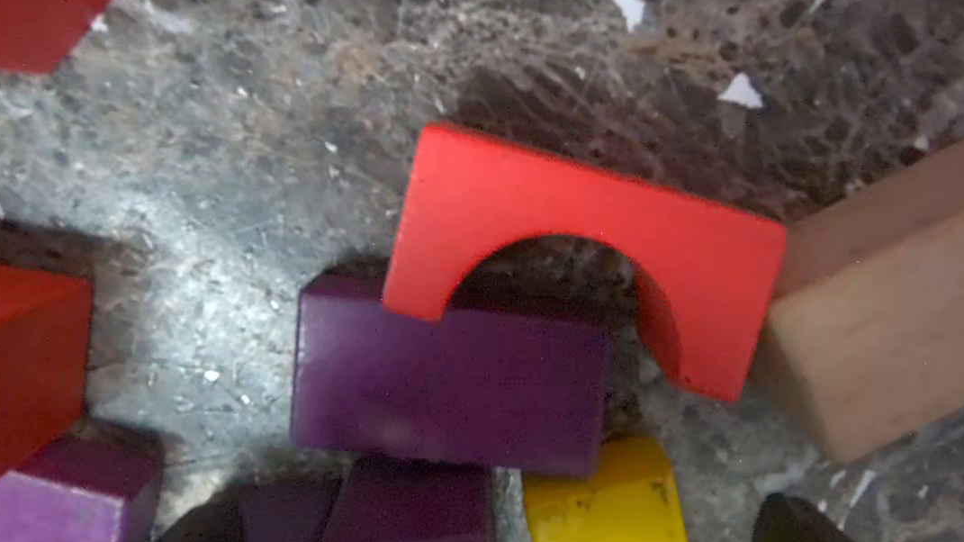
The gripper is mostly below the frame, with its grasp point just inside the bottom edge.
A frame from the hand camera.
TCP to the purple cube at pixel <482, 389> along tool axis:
1 in
